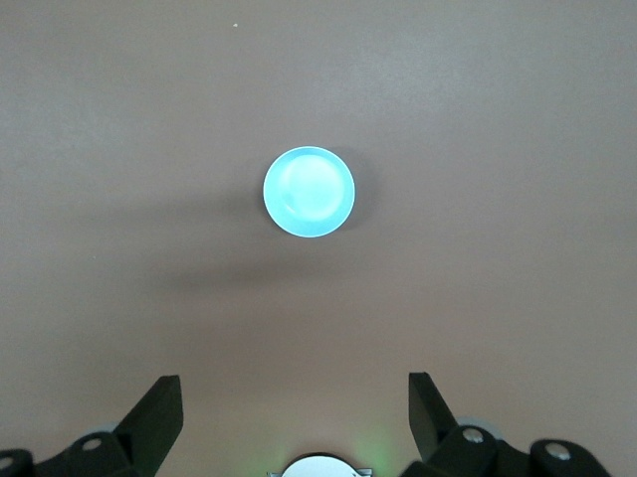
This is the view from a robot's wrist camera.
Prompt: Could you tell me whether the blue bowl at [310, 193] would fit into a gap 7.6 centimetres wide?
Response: no

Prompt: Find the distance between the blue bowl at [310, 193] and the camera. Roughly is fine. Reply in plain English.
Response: The blue bowl at [310, 193] appears at a camera distance of 55 centimetres.

